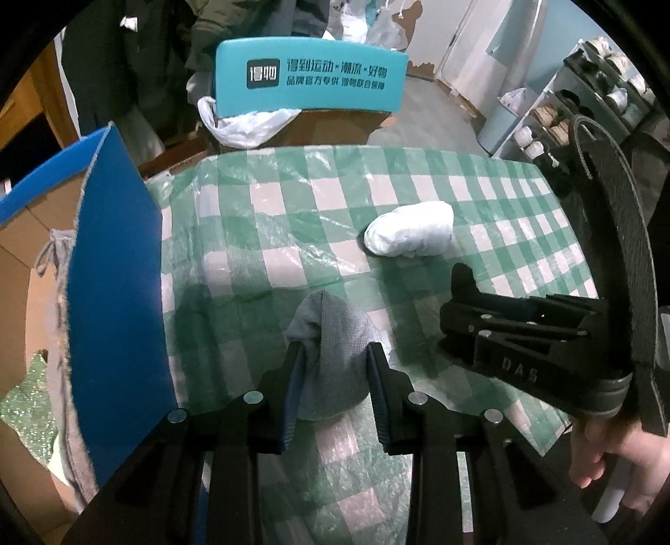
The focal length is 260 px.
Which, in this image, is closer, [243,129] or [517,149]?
[243,129]

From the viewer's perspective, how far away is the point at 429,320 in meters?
0.221

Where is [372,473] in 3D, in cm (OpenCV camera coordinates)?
(2.9, 14.5, 15.3)

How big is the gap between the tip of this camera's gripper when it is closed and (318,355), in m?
0.018

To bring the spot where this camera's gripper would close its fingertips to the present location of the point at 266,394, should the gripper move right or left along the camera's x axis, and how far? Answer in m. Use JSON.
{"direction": "left", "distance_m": 0.023}

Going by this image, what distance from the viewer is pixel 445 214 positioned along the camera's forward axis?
222 millimetres

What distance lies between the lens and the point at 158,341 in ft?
0.473

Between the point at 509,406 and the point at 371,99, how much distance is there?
1.699 feet

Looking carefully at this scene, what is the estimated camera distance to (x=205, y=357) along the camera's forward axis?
15.5 centimetres

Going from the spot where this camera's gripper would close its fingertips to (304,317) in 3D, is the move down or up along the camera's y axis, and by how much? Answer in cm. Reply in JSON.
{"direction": "up", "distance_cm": 1.9}

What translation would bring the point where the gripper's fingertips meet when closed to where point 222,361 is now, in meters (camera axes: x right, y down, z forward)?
(-0.074, 0.018, 0.024)

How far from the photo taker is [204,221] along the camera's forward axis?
0.184 meters

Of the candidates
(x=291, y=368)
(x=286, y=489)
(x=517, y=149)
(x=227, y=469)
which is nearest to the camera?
(x=227, y=469)

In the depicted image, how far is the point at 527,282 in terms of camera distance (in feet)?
0.885

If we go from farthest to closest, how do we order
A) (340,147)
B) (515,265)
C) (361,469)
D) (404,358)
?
1. (515,265)
2. (340,147)
3. (404,358)
4. (361,469)

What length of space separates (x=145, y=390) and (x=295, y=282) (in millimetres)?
133

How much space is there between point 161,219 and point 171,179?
0.045 metres

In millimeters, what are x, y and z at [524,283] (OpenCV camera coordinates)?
(251, 1, 268)

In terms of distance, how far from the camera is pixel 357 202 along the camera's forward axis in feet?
0.791

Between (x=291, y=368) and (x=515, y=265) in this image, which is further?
(x=515, y=265)

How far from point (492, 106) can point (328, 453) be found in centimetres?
179.0

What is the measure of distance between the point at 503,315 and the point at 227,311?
0.200m

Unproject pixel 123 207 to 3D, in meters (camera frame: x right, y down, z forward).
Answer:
(-0.131, -0.047, 0.115)

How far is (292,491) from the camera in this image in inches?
5.15

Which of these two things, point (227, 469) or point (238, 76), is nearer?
point (227, 469)

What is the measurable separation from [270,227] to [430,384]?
0.191 meters

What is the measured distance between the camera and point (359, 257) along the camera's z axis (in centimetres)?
22.4
